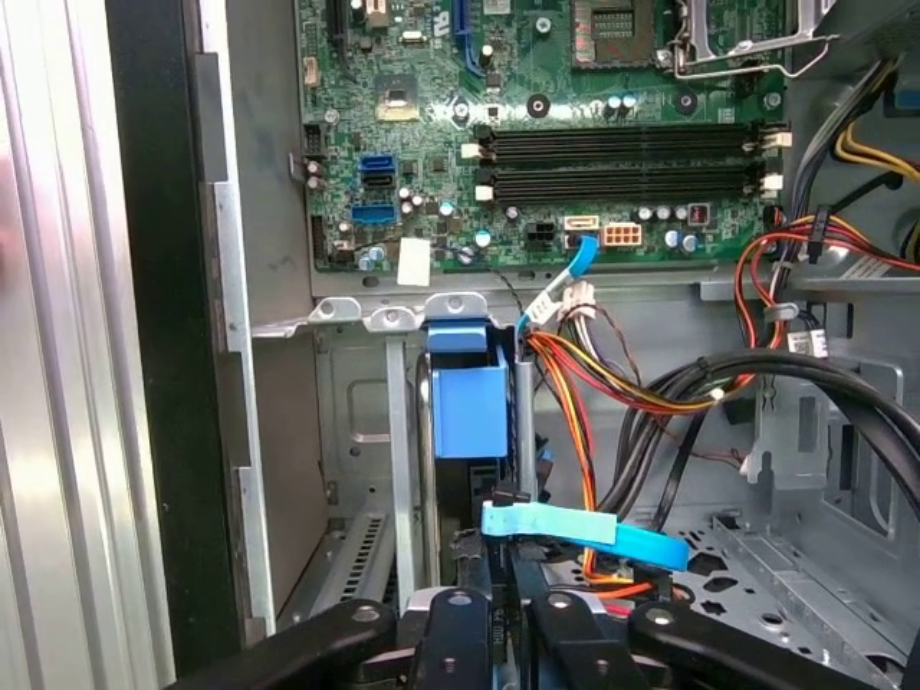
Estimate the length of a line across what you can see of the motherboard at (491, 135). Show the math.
True span ≈ 24.3 cm
Edges: (304, 135), (784, 135)
Span in the image = 784 − 304 = 480 px
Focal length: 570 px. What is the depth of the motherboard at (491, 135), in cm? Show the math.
Distance from the camera = focal length × true span / span in the image = 570 × 24.3 / 480 = 28.9 cm
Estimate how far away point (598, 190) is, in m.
0.30
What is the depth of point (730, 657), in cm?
9.0
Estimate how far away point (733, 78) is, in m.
0.29
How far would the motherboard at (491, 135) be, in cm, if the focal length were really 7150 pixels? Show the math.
Distance from the camera = focal length × true span / span in the image = 7150 × 24.3 / 480 = 362.0 cm
